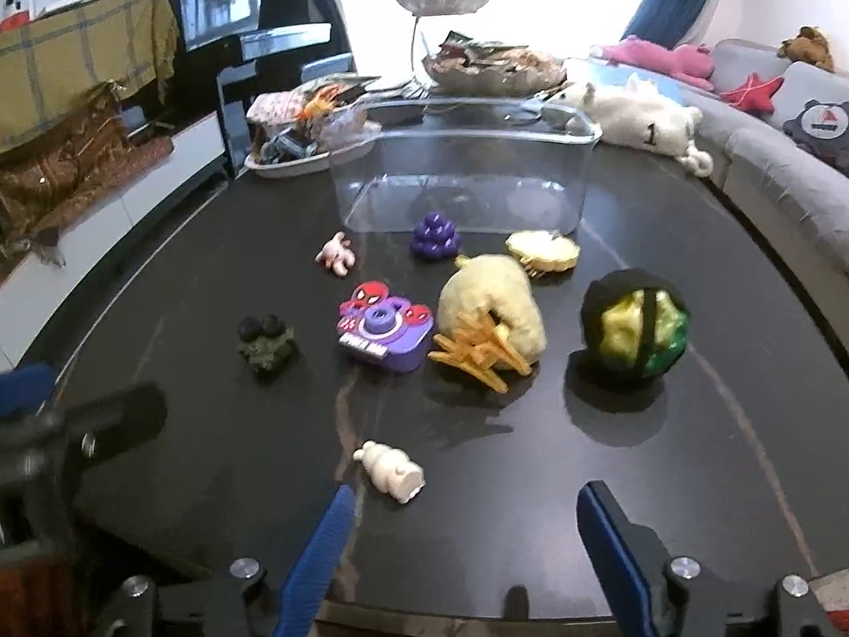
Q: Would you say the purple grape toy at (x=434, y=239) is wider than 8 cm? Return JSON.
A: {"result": false}
